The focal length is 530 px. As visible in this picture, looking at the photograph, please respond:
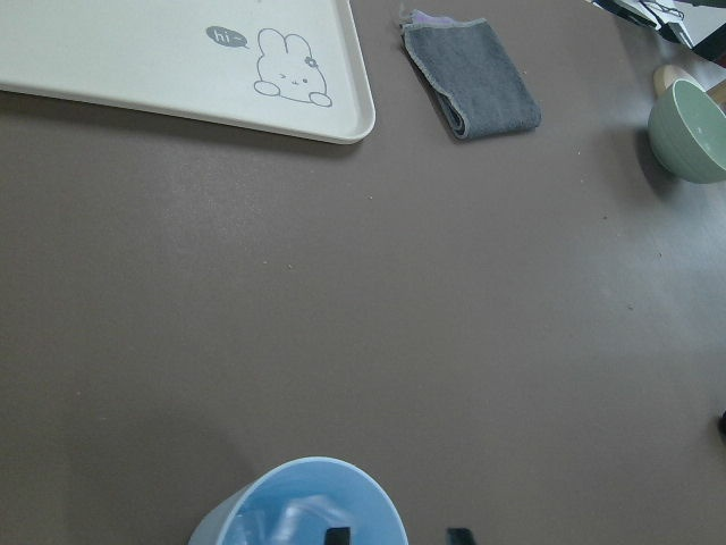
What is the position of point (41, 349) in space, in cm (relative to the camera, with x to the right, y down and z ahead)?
(-14.5, 3.3, 23.7)

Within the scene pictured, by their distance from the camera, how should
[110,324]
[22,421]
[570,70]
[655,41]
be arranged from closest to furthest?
[22,421] < [110,324] < [570,70] < [655,41]

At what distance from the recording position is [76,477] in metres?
0.23

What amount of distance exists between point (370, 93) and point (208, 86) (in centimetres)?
12.3

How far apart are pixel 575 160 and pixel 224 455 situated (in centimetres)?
44.5

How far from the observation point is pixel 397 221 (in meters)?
0.38

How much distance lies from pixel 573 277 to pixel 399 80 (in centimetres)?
22.5

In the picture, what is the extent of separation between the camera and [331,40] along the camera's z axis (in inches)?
16.27

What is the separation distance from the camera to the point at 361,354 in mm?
321

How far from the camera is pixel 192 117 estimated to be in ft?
1.04

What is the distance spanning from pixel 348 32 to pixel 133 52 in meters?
0.17

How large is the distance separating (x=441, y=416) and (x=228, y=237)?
0.17 meters

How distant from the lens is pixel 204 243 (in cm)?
29.6

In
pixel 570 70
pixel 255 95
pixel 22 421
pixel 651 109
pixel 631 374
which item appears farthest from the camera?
pixel 651 109

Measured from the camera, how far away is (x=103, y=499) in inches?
8.95

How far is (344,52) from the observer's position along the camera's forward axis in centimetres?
41.5

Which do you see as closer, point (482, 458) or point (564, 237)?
point (482, 458)

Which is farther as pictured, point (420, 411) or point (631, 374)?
point (631, 374)

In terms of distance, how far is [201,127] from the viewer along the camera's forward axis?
1.063ft

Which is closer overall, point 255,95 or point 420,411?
point 420,411

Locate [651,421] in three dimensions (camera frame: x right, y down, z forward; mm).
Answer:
(240, 122, 439)

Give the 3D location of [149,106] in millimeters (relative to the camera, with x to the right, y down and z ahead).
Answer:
(-123, -97, 302)

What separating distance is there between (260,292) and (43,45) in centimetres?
18.0
